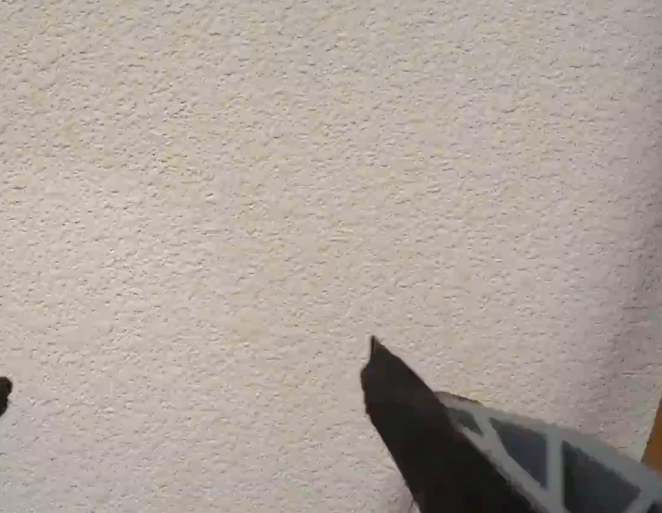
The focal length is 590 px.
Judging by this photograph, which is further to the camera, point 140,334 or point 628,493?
point 140,334

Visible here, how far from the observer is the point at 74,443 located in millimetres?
300

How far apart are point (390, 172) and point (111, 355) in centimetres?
17.0

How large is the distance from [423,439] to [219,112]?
227mm

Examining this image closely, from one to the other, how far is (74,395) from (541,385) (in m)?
0.234

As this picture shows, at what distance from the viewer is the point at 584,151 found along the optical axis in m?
0.287

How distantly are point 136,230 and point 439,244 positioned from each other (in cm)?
15.0

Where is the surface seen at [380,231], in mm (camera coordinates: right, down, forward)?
(25, -12, 291)

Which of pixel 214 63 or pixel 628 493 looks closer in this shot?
pixel 628 493

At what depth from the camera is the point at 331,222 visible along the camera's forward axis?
292 mm

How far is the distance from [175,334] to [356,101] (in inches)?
5.79

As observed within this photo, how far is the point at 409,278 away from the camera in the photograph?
0.292 metres

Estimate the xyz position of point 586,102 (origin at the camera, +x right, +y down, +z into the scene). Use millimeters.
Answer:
(120, -70, 286)

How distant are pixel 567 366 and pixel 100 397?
0.231 m

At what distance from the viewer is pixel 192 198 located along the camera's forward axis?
293 millimetres

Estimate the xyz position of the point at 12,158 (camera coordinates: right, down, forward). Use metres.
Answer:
(-0.172, -0.054, 0.295)

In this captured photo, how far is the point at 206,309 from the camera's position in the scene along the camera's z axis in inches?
11.63

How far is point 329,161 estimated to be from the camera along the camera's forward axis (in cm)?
29.1

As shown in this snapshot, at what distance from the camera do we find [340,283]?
11.53 inches

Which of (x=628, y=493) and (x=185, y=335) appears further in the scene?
(x=185, y=335)

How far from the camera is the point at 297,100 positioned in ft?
0.952
